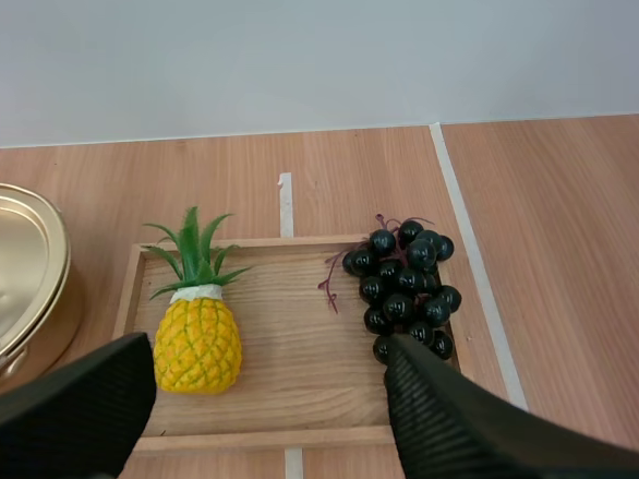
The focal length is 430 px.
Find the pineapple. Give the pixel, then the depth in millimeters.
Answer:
(197, 344), 271 millimeters

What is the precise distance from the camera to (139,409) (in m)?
0.107

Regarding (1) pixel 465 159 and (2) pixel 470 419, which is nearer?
(2) pixel 470 419

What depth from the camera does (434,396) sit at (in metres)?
0.082

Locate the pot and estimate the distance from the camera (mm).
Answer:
(10,267), 295 mm

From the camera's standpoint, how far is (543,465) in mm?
54

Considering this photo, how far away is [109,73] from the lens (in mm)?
387

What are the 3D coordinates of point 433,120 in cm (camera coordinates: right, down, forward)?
(12.4, -13.0, 46.2)

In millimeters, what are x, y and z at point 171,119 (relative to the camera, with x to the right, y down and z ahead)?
(-154, -125, 438)

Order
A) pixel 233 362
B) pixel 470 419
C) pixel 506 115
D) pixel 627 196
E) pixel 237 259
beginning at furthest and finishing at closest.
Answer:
pixel 506 115, pixel 627 196, pixel 237 259, pixel 233 362, pixel 470 419

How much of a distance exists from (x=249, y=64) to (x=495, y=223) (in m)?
0.271

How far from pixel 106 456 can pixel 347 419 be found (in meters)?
0.232

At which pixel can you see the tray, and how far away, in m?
(294, 398), 0.307 m

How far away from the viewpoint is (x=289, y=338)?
0.330 meters

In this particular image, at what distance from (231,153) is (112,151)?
5.10 inches

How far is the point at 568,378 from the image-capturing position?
318 millimetres

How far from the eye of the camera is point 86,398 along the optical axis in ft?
0.278

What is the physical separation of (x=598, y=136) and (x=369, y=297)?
0.337 m

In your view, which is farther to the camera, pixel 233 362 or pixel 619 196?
pixel 619 196

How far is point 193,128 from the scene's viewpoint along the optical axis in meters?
0.451
